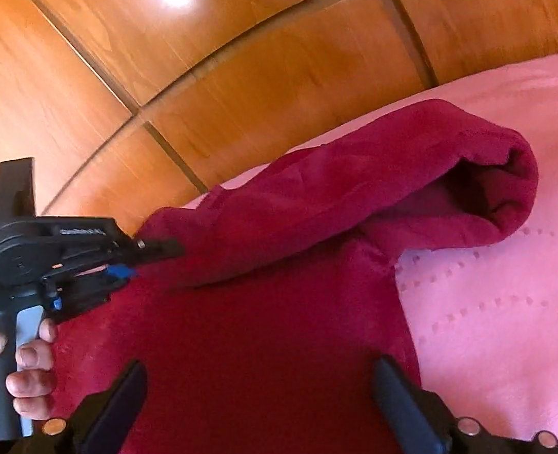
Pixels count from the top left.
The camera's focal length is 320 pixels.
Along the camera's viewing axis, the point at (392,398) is 8.8 cm out.
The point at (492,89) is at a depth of 26.7 cm.
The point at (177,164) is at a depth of 50.1 cm.
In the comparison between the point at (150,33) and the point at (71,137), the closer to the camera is the point at (150,33).
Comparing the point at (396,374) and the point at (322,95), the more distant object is the point at (322,95).
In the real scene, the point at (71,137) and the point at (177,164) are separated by 21.0 cm, point to point.
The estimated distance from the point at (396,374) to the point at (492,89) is 33.4 cm.
